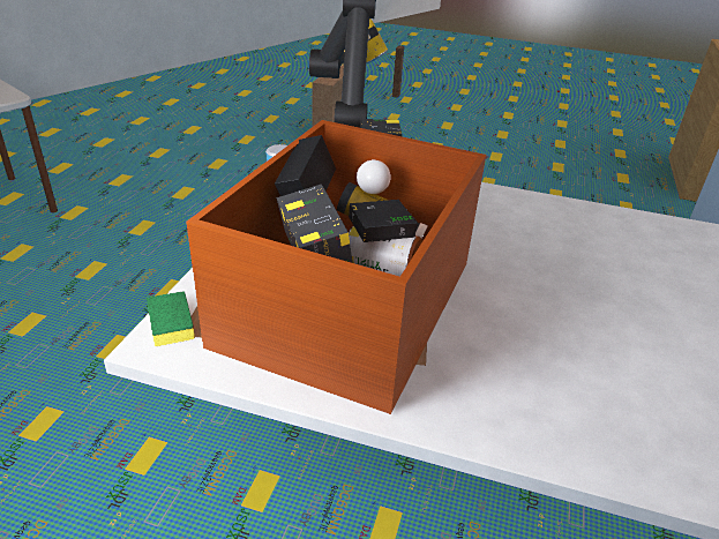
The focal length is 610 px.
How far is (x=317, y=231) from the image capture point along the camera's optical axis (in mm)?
843

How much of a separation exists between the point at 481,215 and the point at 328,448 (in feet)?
2.35

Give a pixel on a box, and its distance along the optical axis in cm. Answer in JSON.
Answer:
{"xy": [314, 223], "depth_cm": 85.5}

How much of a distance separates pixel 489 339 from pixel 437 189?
0.28 metres

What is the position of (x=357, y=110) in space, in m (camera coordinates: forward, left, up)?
(1.206, 0.005, 0.314)

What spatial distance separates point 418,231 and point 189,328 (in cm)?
40.1

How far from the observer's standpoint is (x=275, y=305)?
0.80m

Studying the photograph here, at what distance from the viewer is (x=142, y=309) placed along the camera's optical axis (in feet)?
6.46

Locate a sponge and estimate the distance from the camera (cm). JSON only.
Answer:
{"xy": [170, 319], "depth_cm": 92.4}

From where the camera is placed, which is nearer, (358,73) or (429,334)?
(429,334)

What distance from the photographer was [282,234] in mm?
1040

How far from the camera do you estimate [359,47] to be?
120.7 centimetres

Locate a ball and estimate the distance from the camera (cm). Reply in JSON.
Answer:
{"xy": [373, 177], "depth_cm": 99.9}

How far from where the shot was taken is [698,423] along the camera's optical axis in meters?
0.84

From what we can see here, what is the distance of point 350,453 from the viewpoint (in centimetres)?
155.0

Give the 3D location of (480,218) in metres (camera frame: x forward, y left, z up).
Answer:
(1.276, -0.253, 0.106)

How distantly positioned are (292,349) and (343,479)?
0.77m

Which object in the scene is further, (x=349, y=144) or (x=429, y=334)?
(x=349, y=144)

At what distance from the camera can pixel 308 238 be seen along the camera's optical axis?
0.83 meters

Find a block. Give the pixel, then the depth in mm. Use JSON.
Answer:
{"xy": [306, 166], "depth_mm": 940}
